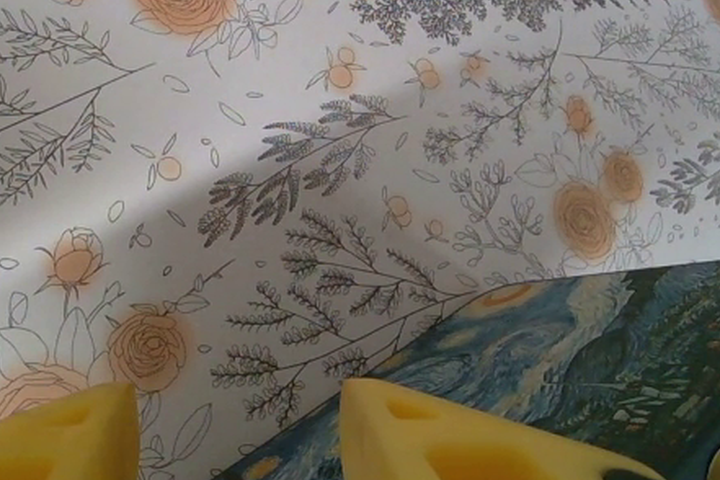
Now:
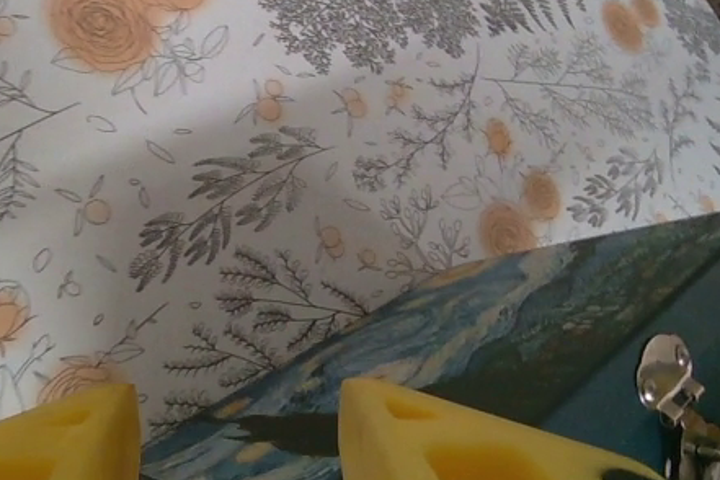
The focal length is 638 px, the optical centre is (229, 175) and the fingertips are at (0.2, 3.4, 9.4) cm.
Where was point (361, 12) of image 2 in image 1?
out of view
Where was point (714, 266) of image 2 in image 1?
out of view
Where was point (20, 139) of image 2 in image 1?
[98, 95]
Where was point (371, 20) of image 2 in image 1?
out of view
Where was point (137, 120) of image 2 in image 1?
[211, 81]
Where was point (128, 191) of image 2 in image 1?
[199, 150]
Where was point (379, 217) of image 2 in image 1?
[449, 190]
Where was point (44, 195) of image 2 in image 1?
[120, 149]
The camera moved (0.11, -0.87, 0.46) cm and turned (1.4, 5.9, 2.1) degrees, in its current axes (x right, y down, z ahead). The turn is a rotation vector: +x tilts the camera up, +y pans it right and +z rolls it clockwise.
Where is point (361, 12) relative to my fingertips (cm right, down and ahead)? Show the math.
Same point in image 1: out of view, so can't triangulate
Depth ≈ 31.8 cm
Right of the camera = (x − centre x) × depth ÷ focal length = (361 − 229) × 31.8 ÷ 638 = 6.6 cm
Down from the camera = (y − centre y) × depth ÷ focal length = (12 − 175) × 31.8 ÷ 638 = -8.1 cm
From the fingertips = (right, down, depth) − fingertips = (6.6, -8.1, 31.8) − (0.2, 3.4, 9.4) = (6.4, -11.5, 22.4) cm
Between the fingers? no
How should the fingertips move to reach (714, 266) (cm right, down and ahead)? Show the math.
Same point in image 1: out of view, so can't triangulate
Depth ≈ 16.5 cm
Right of the camera ≈ 12.7 cm
Down from the camera ≈ 2.4 cm
From the fingertips = (right, down, depth) − fingertips = (12.7, 2.4, 16.5) − (0.2, 3.4, 9.4) = (12.5, -1.0, 7.1) cm
Between the fingers? no
